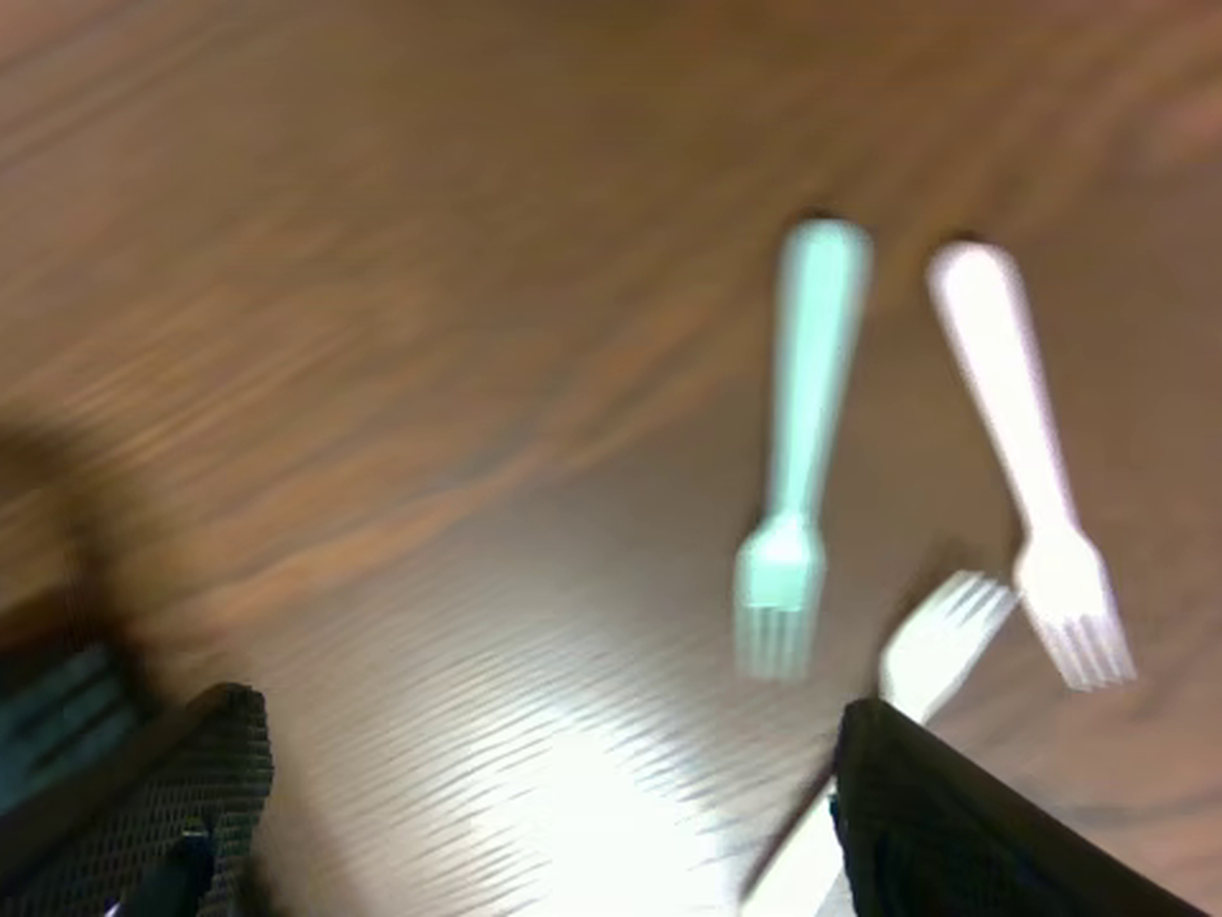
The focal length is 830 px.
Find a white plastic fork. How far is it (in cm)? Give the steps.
Location: (978, 296)
Edge pixels: (963, 244), (1094, 689)
Apparent size = √((1094 - 963)² + (689 - 244)²) = 464 px
True size ≈ 16.8 cm
Distance from the camera = focal length · true size / apparent size = 830 · 16.8 / 464 = 30.1 cm
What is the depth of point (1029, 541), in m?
0.294
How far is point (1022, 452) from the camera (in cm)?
29.0
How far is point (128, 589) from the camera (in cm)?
32.3
